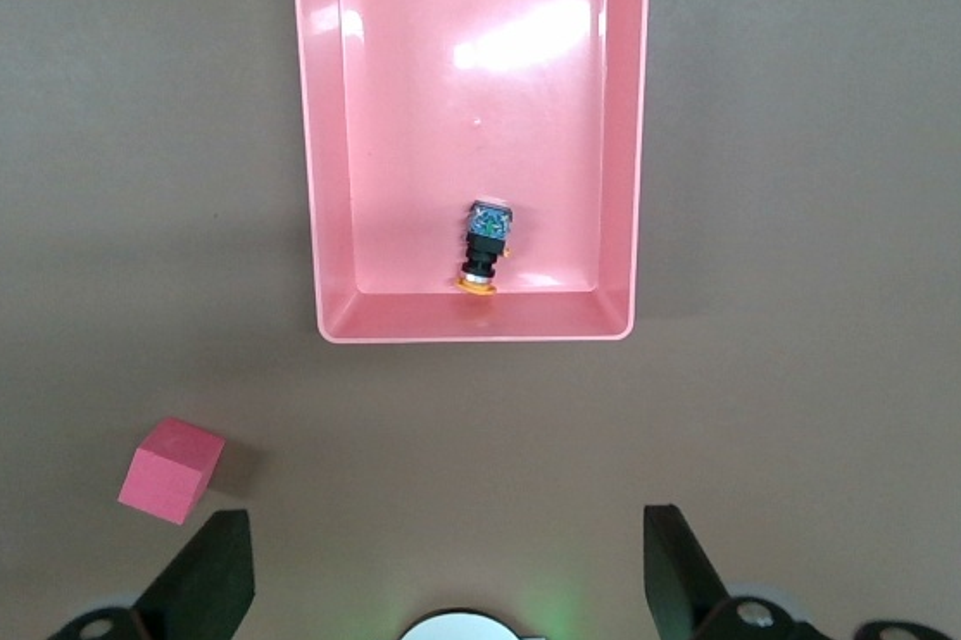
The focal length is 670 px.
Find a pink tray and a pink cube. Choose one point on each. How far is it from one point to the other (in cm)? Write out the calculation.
Pink tray: pixel (471, 12), depth ≈ 54.6 cm
Pink cube: pixel (175, 459), depth ≈ 59.5 cm
Gap in the image plane ≈ 46.5 cm
Depth gap = 59.5 - 54.6 = 4.9 cm
Total distance = sqrt(gap in the image plane^2 + depth gap^2) = sqrt(46.5^2 + 4.9^2) = 46.8 cm
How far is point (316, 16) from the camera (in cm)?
48.9
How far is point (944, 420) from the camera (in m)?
0.645
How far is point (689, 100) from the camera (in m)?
0.567
